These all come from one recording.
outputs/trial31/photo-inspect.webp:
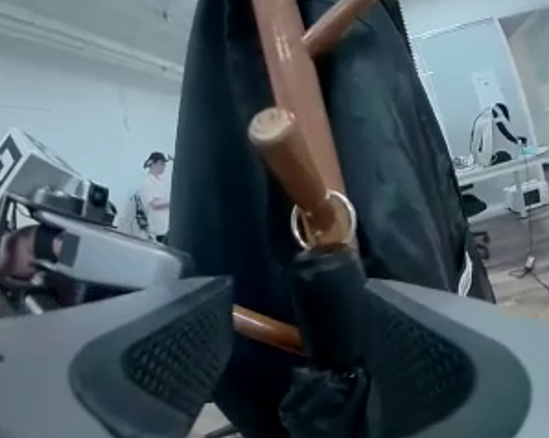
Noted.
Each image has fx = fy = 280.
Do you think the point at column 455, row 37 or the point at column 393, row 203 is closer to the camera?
The point at column 393, row 203
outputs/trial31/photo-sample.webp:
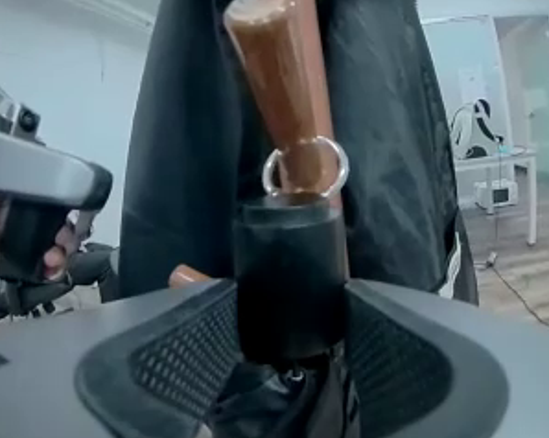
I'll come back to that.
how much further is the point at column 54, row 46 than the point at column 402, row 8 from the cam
2.037 m
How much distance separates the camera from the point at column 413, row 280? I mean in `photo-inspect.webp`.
0.169 m
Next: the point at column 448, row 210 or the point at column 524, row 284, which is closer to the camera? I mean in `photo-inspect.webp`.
The point at column 448, row 210
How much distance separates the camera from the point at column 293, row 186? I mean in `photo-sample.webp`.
0.121 m
